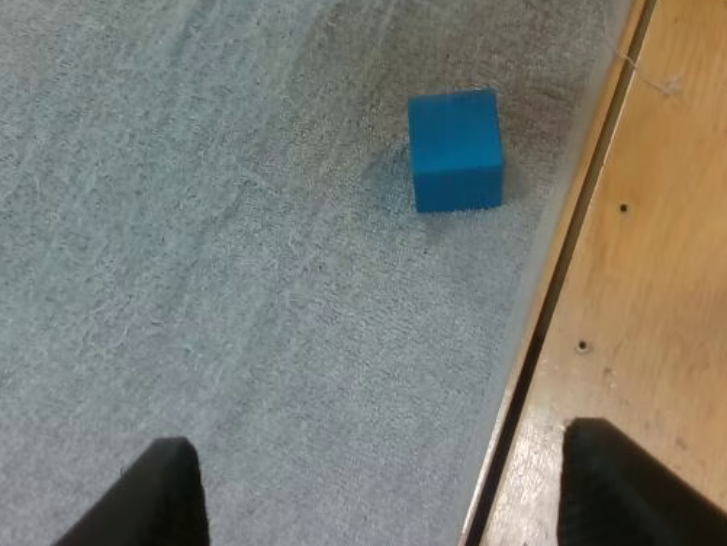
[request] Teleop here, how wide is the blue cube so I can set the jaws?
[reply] Around 3.9 cm.
